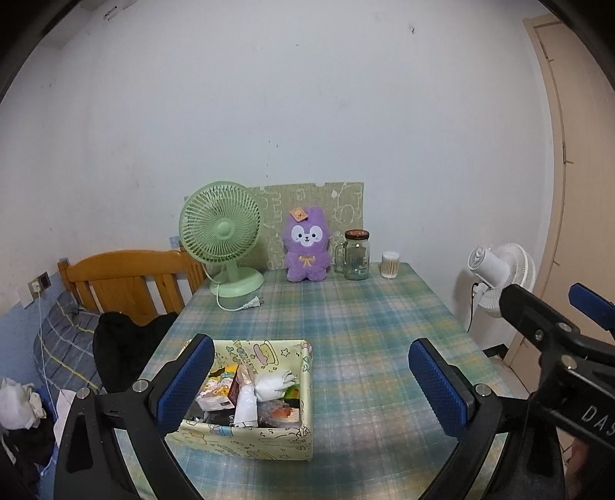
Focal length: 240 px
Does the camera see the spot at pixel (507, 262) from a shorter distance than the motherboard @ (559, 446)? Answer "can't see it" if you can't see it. can't see it
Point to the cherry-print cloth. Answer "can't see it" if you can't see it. can't see it
Locate a green fan with one point. Answer "can't see it" if you can't see it. (220, 231)
Give the pixel coordinates of an open box. Answer "can't see it" if you can't see it. (269, 442)
Report the depth value at the patterned board. Use millimetres. Roughly is fine. Digits only. Answer "can't see it" if you can't see it. 744
Where in the image do you see the table, and how far from the camera (in millimetres)? Answer "can't see it" if you can't see it. (365, 326), 508mm
